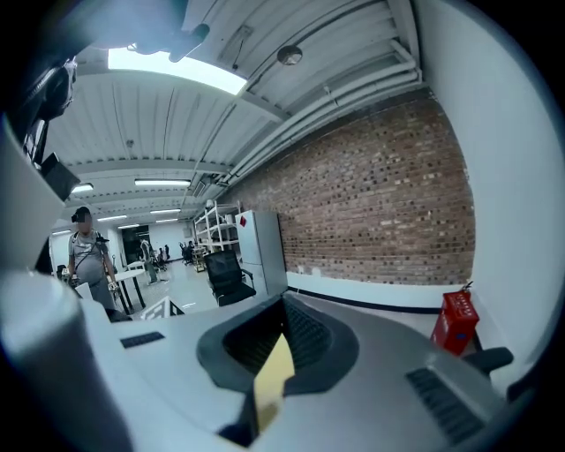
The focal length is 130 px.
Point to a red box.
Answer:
(455, 324)

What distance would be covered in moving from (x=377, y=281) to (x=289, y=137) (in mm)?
2231

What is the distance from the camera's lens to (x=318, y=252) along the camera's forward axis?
6.114 feet

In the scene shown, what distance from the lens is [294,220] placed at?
2.084 meters

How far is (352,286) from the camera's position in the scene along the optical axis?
1560 millimetres

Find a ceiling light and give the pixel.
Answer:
(177, 73)

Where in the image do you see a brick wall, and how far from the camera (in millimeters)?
(388,204), 1197 millimeters

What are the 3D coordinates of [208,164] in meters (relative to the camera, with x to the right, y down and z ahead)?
(-1.621, -1.363, 2.488)

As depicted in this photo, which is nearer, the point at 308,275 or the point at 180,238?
the point at 308,275

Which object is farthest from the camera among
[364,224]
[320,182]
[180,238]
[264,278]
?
[180,238]

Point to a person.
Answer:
[89,257]

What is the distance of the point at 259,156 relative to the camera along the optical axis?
209.5cm

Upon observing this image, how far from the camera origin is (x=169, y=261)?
4006 mm

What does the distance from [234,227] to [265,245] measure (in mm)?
1864

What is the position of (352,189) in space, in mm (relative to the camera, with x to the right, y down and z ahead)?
(810, -456, 1443)

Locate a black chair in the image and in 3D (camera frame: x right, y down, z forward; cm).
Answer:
(227, 276), at (-79.9, 68.9, 173.2)

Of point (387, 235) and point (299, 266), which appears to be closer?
point (387, 235)

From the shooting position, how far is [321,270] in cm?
185.3

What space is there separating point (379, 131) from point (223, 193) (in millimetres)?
3867

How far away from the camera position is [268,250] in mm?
2036

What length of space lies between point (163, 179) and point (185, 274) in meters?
3.124

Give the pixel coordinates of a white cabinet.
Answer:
[262,250]

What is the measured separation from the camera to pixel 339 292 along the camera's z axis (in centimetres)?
168.9
